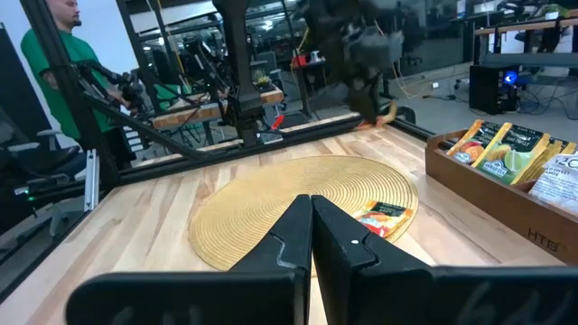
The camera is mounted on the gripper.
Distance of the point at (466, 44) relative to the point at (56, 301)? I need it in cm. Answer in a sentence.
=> My estimate is 506.6 centimetres.
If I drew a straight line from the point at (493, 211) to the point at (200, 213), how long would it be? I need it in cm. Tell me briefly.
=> 44.0 centimetres
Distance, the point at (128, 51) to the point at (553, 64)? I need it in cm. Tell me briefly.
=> About 425.4 centimetres.
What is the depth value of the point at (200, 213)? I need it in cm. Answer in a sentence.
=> The depth is 52.0 centimetres.
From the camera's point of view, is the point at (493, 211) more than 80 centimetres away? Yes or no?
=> no
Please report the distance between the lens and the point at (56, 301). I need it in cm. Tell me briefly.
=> About 37.5 centimetres from the camera.
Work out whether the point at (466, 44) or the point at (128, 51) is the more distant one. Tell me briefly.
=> Looks like the point at (466, 44).
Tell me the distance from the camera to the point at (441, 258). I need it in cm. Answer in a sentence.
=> It's 31.5 centimetres away.
